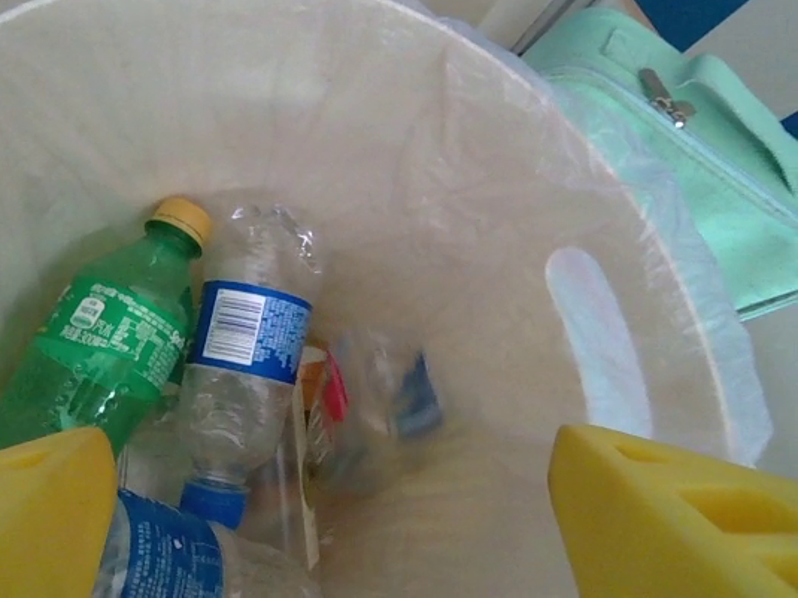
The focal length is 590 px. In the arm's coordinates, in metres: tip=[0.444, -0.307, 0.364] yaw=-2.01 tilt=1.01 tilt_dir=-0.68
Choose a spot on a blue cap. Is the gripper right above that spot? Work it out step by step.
Blue cap: pixel (212, 501)
Spot straight below the gripper: (187, 521)
Gap right in the picture ≈ 0.018 m
Gap up in the picture ≈ 0.012 m
Picture right, in the arm's axes = (cos(yaw), sin(yaw)) = (cos(-2.01), sin(-2.01)) = (-0.425, -0.905)
Picture up, in the arm's axes = (-sin(yaw), cos(yaw)) = (0.905, -0.425)
Move = gap right × picture right + gap up × picture up = 0.018 × (-0.425, -0.905) + 0.012 × (0.905, -0.425) = (0.003, -0.021) m
New position = tip + move = (0.444, -0.307) + (0.003, -0.021) = (0.447, -0.328) m
Distance to move = √(0.003² + (-0.021)²) = 0.021 m
Lined up (within 0.02 m)? 0.021 ≥ 0.02, so no
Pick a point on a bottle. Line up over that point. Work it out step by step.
Bottle: pixel (103, 355)
Spot straight below the gripper: (187, 521)
Gap right in the picture ≈ -0.039 m
Gap up in the picture ≈ 0.062 m
Picture right, in the arm's axes = (cos(yaw), sin(yaw)) = (cos(-2.01), sin(-2.01)) = (-0.425, -0.905)
Picture up, in the arm's axes = (-sin(yaw), cos(yaw)) = (0.905, -0.425)
Move = gap right × picture right + gap up × picture up = -0.039 × (-0.425, -0.905) + 0.062 × (0.905, -0.425) = (0.073, 0.009) m
New position = tip + move = (0.444, -0.307) + (0.073, 0.009) = (0.517, -0.298) m
Distance to move = √(0.073² + 0.009²) = 0.074 m
Lined up before the move (within 0.02 m)? 0.074 ≥ 0.02, so no
